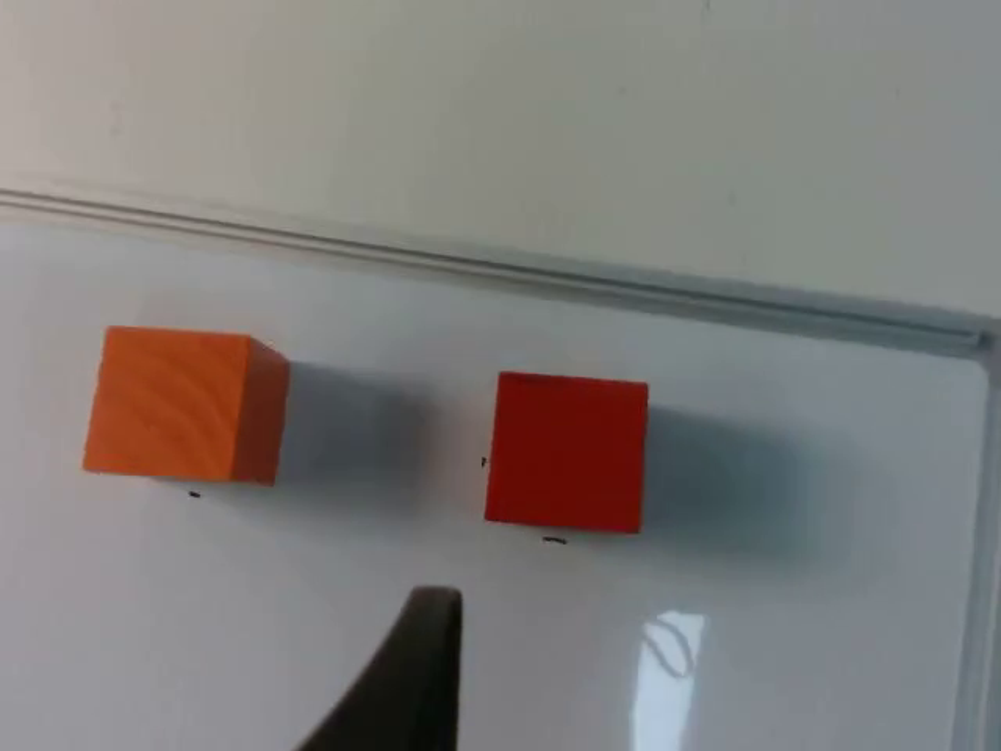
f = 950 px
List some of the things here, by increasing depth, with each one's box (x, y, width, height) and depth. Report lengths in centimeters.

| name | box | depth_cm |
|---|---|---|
| red cube | [485, 372, 164, 162] | 31.4 |
| orange wooden cube | [83, 327, 206, 158] | 32.3 |

